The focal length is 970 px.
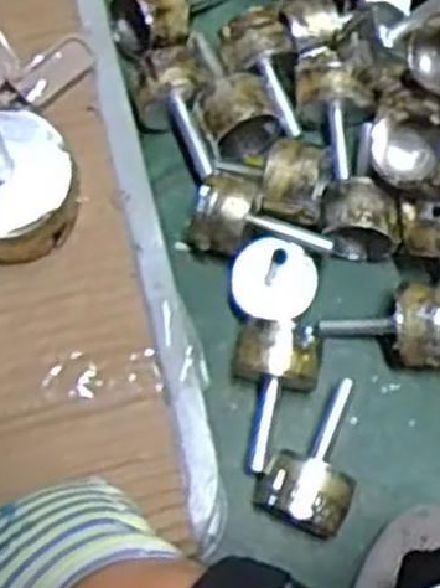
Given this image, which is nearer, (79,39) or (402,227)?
(79,39)

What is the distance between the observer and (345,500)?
0.685m

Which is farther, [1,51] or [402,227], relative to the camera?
[402,227]

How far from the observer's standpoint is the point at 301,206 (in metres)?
0.736

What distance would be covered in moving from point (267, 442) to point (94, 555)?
404mm

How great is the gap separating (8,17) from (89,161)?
0.087 meters

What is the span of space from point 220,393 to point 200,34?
0.299 meters

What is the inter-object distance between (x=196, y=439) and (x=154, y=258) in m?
0.090

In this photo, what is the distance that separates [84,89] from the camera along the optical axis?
48.3 centimetres

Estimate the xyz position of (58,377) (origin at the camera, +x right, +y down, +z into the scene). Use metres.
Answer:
(-0.072, 0.037, 0.448)

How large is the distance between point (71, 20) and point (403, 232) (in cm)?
33.5

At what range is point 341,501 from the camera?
0.682 meters

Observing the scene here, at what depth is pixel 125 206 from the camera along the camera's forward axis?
47.7 cm

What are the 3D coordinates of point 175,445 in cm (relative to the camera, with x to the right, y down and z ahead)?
(-2.0, 6.8, 44.6)

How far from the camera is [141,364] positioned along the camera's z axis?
0.450 m

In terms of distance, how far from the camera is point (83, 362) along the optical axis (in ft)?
1.488

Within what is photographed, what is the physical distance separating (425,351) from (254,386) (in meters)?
0.137

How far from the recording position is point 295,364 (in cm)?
70.4

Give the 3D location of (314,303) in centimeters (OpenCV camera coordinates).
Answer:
(7.3, 0.7, 75.2)

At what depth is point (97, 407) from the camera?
0.446m
